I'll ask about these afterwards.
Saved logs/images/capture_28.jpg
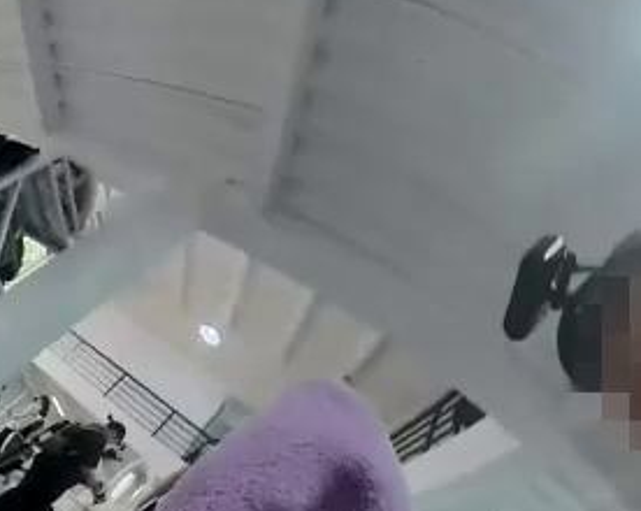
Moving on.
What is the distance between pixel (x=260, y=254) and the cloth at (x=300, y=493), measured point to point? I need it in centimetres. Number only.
203

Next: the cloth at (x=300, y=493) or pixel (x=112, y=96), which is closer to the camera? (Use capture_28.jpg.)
cloth at (x=300, y=493)

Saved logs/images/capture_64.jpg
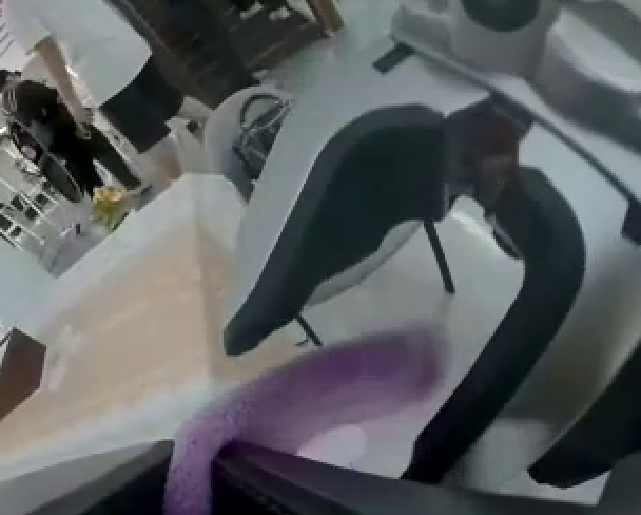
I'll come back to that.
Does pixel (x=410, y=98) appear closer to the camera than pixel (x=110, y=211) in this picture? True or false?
true

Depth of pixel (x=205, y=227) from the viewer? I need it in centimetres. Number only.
59

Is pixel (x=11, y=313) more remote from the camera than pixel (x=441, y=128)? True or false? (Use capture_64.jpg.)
true

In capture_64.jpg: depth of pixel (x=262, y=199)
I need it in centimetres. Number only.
11

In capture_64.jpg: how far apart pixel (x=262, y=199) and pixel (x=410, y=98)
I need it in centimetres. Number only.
6

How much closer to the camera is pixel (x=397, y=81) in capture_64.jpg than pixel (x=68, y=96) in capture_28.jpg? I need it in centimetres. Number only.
221

